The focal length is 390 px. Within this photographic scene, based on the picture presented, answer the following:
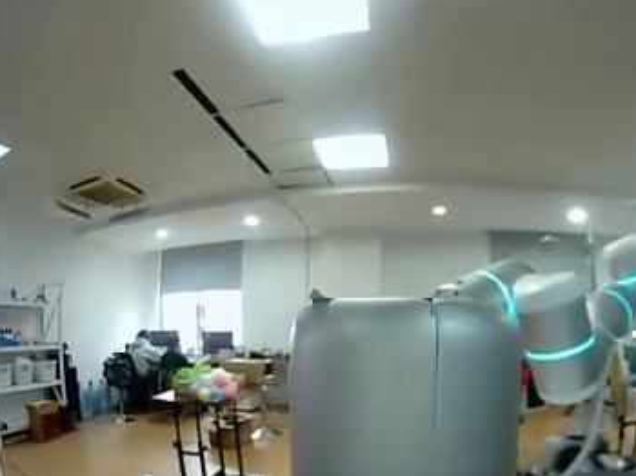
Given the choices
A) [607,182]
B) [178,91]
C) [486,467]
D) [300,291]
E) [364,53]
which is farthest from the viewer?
[300,291]

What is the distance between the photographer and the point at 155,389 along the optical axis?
4401 millimetres

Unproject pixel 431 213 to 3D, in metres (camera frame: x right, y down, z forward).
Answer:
(1.326, -0.314, 4.446)

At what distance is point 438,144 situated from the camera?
312.3cm

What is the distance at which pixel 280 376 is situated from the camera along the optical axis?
4.578 m

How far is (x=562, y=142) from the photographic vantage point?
2.723 metres

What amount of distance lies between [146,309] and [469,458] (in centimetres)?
609.4

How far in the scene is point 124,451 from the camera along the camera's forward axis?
291.5 cm

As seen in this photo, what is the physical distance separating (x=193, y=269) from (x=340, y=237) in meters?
2.141

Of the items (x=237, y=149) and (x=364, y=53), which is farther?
(x=237, y=149)

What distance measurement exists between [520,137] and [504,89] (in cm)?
70.3

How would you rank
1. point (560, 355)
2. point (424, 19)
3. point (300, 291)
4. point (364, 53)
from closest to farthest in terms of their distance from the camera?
1. point (560, 355)
2. point (424, 19)
3. point (364, 53)
4. point (300, 291)

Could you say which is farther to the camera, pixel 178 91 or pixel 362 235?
pixel 362 235

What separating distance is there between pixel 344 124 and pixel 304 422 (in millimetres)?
2986

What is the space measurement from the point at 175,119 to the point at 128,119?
1.212ft

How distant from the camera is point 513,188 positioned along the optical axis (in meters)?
3.678

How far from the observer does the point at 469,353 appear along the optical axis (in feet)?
0.214

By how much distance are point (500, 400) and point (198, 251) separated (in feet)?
18.376

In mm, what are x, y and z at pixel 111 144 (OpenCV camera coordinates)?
(-1728, -849, 2815)

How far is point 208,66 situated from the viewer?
211.5cm

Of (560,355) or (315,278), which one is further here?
(315,278)

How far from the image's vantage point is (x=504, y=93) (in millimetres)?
2277

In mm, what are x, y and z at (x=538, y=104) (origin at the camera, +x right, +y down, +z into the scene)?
(1466, -1040, 2311)
